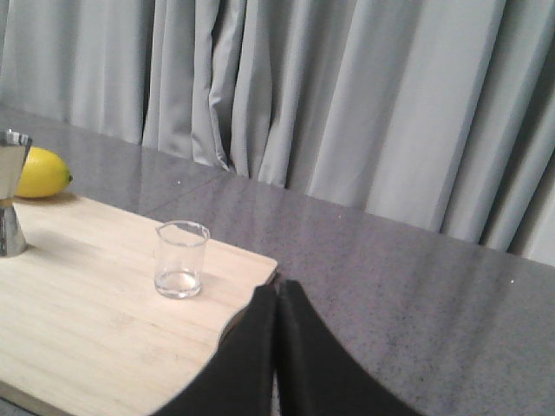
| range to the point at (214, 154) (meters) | 0.85 |
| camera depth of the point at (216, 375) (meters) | 0.07 |
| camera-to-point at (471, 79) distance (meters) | 0.67 |
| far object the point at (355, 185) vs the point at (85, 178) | point at (355, 185) |
